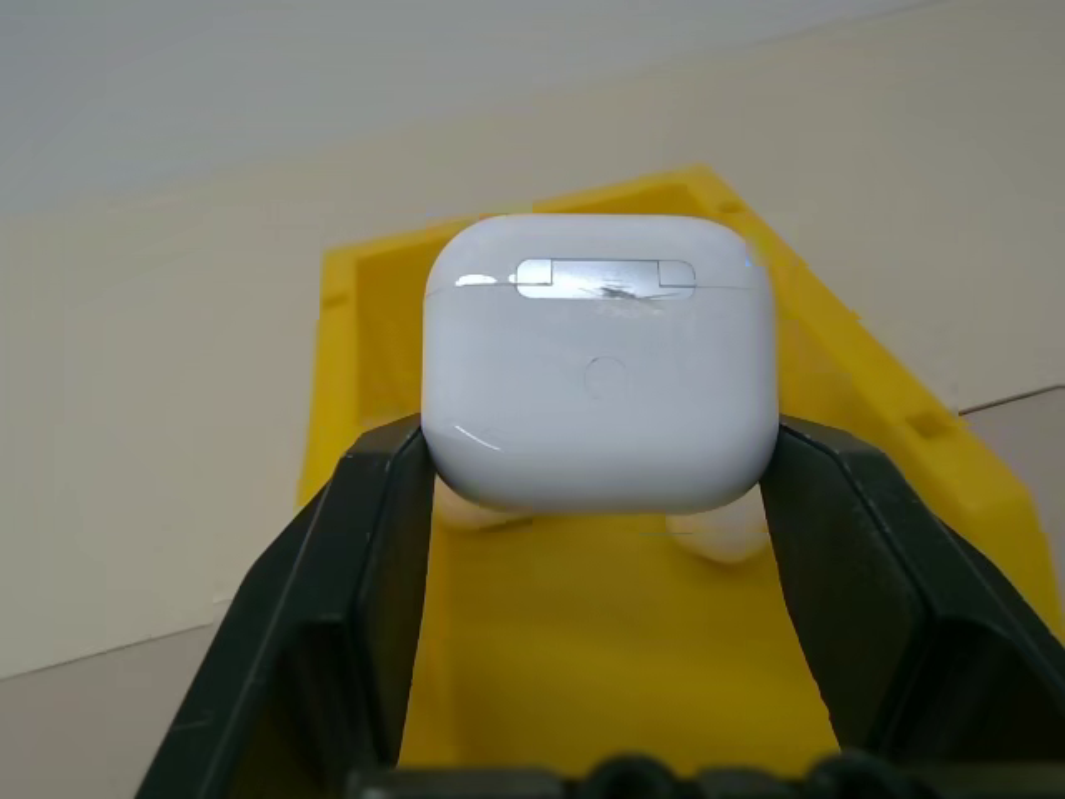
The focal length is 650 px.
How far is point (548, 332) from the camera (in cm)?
8.9
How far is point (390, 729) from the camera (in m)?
0.07
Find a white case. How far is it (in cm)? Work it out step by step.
Pixel: (601, 353)
Endpoints: (423, 363), (774, 363)
Span in pixels = 774 - 423 = 351 px
Actual span ≈ 4.9 cm
Distance = focal length · actual span / span in pixels = 650 · 4.9 / 351 = 9.1 cm
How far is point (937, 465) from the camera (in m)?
0.11
